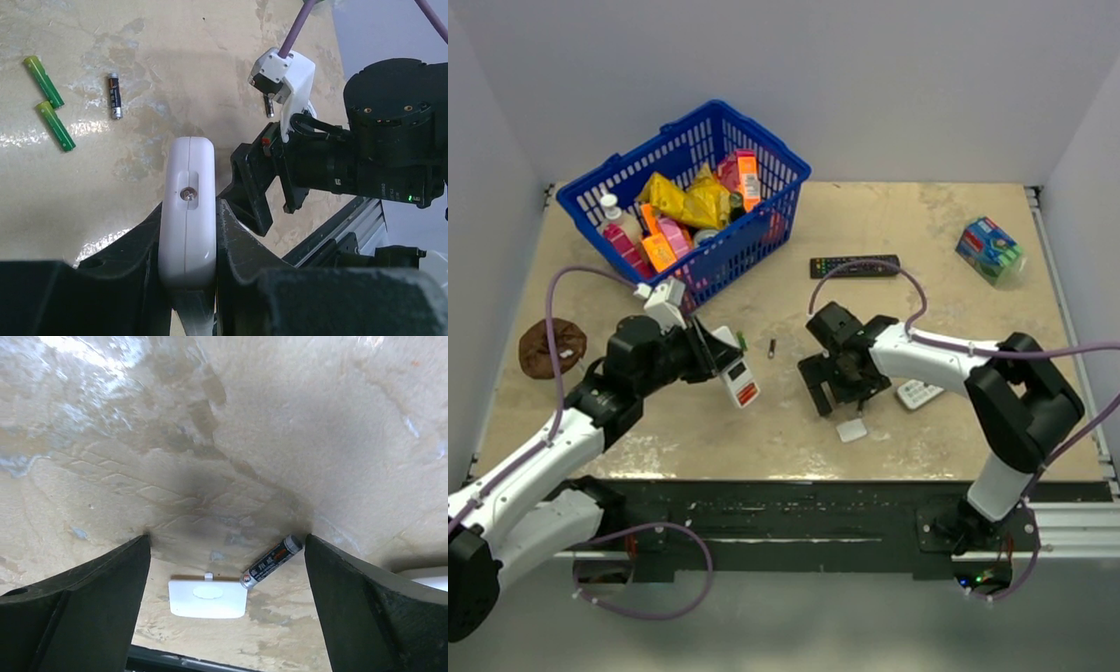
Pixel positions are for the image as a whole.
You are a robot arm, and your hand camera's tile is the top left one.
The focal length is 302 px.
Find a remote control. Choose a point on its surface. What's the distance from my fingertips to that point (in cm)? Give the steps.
Where the fingertips would meet: at (196, 203), depth ~ 14.8 cm
Remote control: at (187, 169), depth ~ 9.8 cm
Ahead = object depth - fingertip depth = 9.8 - 14.8 = -5.0 cm
Right of the fingertips ~ 0.0 cm
Down from the fingertips ~ -1.9 cm
Total distance = sqrt(ahead**2 + right**2 + down**2) = sqrt((-5.0)**2 + 0.0**2 + (-1.9)**2) = 5.3 cm
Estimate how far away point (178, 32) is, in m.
0.355
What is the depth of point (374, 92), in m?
0.196
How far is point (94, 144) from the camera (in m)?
0.270
